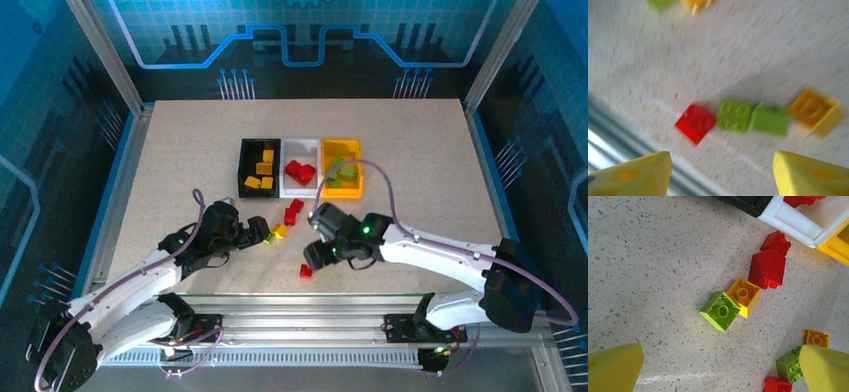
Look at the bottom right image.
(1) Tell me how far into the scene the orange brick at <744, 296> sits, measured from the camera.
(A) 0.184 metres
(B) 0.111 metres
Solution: A
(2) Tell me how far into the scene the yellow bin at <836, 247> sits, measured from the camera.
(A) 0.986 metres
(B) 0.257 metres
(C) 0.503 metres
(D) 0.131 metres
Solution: B
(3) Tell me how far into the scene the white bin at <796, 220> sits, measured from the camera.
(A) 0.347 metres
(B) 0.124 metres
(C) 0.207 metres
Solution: C
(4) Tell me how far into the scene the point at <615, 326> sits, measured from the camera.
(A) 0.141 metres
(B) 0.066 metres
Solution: A
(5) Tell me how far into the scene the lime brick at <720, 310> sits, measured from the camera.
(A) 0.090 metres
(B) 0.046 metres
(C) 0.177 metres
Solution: C
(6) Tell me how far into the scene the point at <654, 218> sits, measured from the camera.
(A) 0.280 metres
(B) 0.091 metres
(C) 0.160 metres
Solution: C
